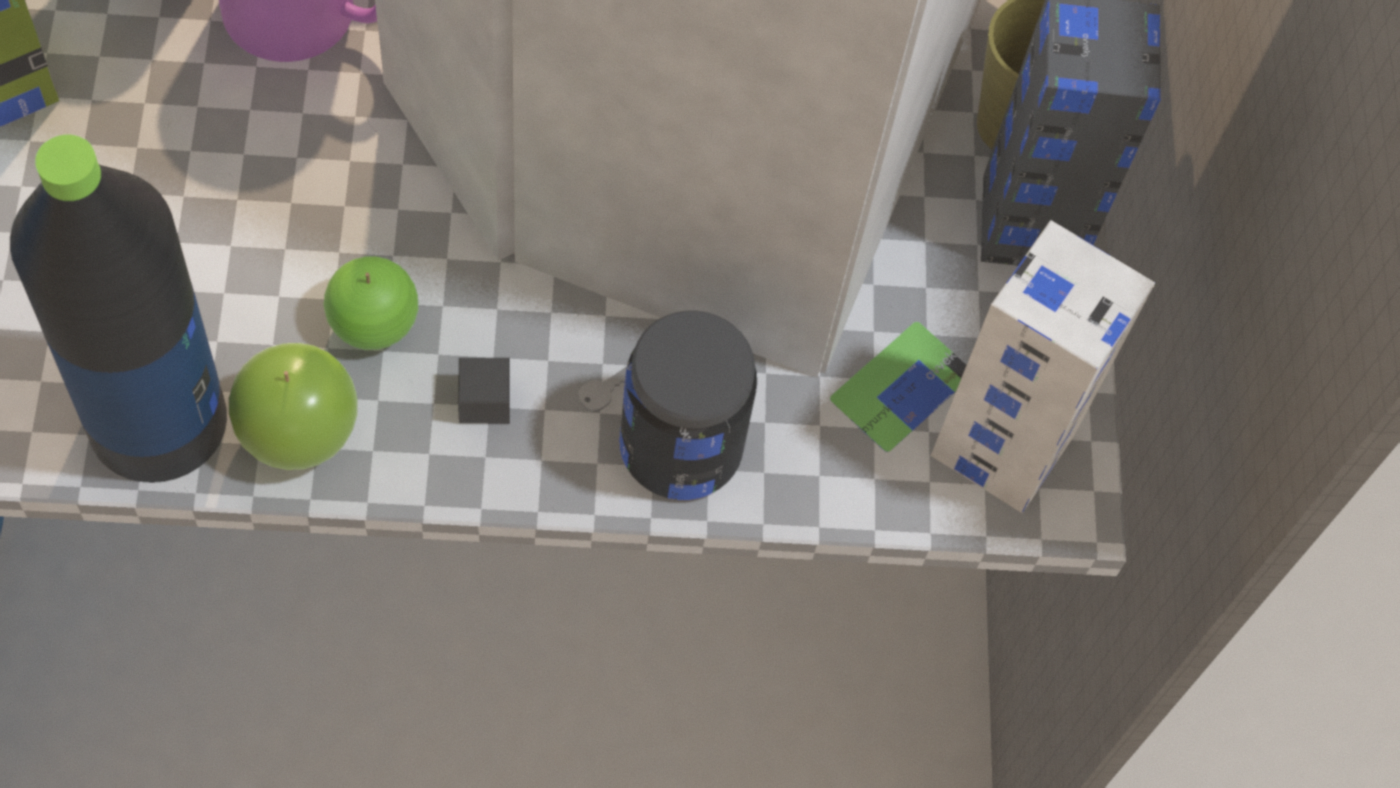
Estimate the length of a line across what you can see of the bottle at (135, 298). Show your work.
Physical size ≈ 8.6 cm
Edge pixels: (45, 337), (189, 276)
Size in the image = √((189 - 45)² + (337 - 276)²) = 156 px
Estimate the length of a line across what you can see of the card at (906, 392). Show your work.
Physical size ≈ 5.4 cm
Edge pixels: (875, 357), (928, 416)
Size in the image = √((928 - 875)² + (416 - 357)²) = 79 px
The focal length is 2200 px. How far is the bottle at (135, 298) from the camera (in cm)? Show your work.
Distance from the camera = focal length · physical size / size in the image = 2200 · 8.6 / 156 = 121.3 cm
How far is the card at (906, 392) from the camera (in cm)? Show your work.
Distance from the camera = focal length · physical size / size in the image = 2200 · 5.4 / 79 = 150.4 cm
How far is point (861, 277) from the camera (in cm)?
143.8
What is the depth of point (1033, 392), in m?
1.29
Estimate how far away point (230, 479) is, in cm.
138.5
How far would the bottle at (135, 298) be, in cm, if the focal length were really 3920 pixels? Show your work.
Distance from the camera = focal length · physical size / size in the image = 3920 · 8.6 / 156 = 216.1 cm
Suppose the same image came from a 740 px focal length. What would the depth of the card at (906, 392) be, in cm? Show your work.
Distance from the camera = focal length · physical size / size in the image = 740 · 5.4 / 79 = 50.6 cm
